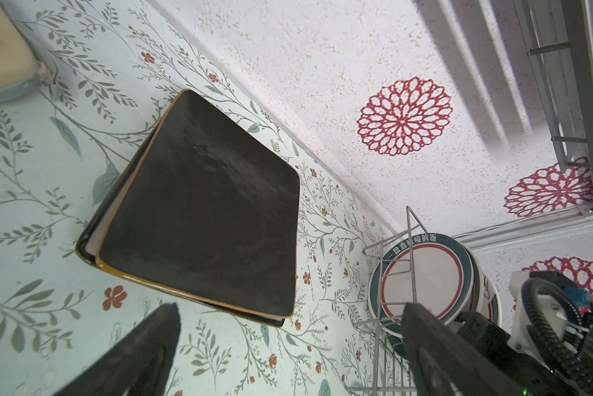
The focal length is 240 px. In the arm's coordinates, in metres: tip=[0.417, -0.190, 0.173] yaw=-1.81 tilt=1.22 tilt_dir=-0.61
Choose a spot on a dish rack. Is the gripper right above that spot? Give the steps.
Dish rack: pixel (393, 380)
Where the gripper would land: (140, 339)
Error right in the image ≈ 0.374 m
Error up in the image ≈ -0.041 m
Image right, in the arm's axes = (cos(yaw), sin(yaw)) = (cos(-1.81), sin(-1.81)) = (-0.237, -0.972)
Image up, in the arm's axes = (-sin(yaw), cos(yaw)) = (0.972, -0.237)
Move = error right × image right + error up × image up = 0.374 × (-0.237, -0.972) + (-0.041) × (0.972, -0.237) = (-0.128, -0.354) m
Goal = tip + move = (0.417, -0.190) + (-0.128, -0.354) = (0.289, -0.544) m
Distance to move = √((-0.128)² + (-0.354)²) = 0.376 m
Lined up (within 0.02 m)? 0.376 ≥ 0.02, so no
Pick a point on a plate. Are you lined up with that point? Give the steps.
Plate: pixel (443, 265)
Where the gripper would land: (140, 339)
Error right in the image ≈ 0.356 m
Error up in the image ≈ 0.094 m
Image right, in the arm's axes = (cos(yaw), sin(yaw)) = (cos(-1.81), sin(-1.81)) = (-0.237, -0.972)
Image up, in the arm's axes = (-sin(yaw), cos(yaw)) = (0.972, -0.237)
Move = error right × image right + error up × image up = 0.356 × (-0.237, -0.972) + 0.094 × (0.972, -0.237) = (0.007, -0.368) m
Goal = tip + move = (0.417, -0.190) + (0.007, -0.368) = (0.424, -0.558) m
Distance to move = √(0.007² + (-0.368)²) = 0.368 m
Lined up (within 0.02 m)? 0.368 ≥ 0.02, so no
